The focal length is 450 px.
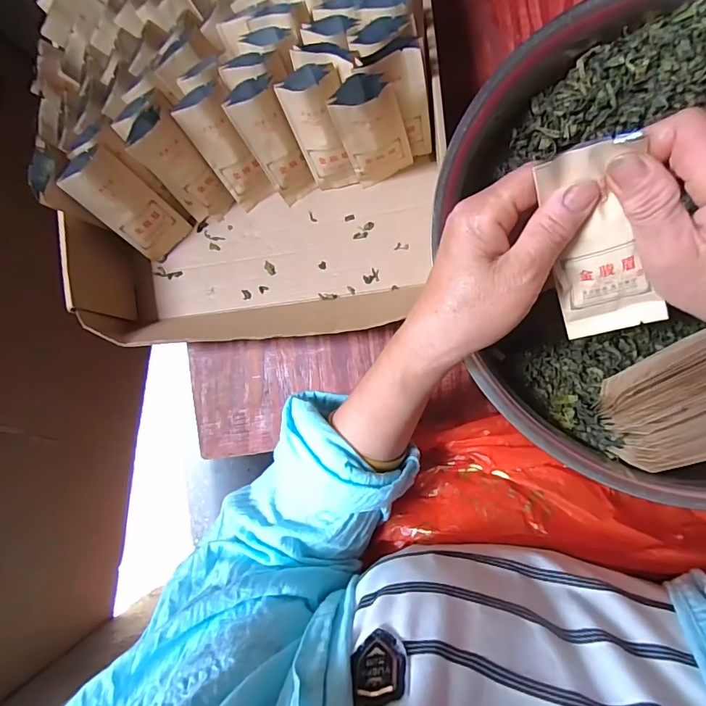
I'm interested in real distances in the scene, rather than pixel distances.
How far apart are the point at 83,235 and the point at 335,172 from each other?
0.757ft

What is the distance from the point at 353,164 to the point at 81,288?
25.8 centimetres

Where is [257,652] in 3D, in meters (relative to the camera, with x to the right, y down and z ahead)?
(-0.047, 0.148, 0.220)

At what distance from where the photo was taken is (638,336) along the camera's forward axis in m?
0.337

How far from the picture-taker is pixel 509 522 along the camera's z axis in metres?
0.315

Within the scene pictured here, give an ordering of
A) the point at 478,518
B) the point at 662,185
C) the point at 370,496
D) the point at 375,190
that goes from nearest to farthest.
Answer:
the point at 662,185, the point at 370,496, the point at 478,518, the point at 375,190

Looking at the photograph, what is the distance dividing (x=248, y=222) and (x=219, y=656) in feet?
1.172

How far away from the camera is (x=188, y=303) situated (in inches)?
17.42

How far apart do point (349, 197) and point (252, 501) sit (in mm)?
282

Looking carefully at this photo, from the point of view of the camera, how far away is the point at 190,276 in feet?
1.459

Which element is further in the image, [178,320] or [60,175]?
[178,320]

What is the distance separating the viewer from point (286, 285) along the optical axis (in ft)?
1.398

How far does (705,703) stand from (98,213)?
49.3cm

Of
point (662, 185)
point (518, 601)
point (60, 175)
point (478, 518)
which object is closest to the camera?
point (662, 185)

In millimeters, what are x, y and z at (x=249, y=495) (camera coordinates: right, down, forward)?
(-78, 107, 335)

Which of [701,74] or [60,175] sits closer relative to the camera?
[701,74]

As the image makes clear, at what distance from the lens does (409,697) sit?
0.186 metres

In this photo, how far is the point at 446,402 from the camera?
15.76 inches

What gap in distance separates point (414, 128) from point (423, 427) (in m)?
0.257

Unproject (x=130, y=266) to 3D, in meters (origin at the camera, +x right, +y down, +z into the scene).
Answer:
(-0.221, -0.086, 0.442)

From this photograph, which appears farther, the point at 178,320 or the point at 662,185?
the point at 178,320

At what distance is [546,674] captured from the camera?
21.2cm

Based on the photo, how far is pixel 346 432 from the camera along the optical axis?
292 millimetres
